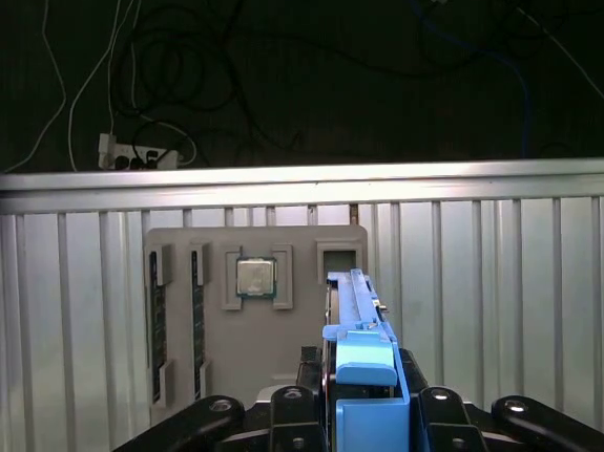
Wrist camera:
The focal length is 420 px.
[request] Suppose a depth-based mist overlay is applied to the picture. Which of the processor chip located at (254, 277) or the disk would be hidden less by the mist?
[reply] The disk
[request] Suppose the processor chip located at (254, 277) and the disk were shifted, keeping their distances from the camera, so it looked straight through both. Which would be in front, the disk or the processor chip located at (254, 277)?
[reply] The disk
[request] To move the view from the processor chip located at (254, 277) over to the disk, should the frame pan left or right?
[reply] Right
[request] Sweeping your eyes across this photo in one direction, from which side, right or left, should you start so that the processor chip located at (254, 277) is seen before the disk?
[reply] Left
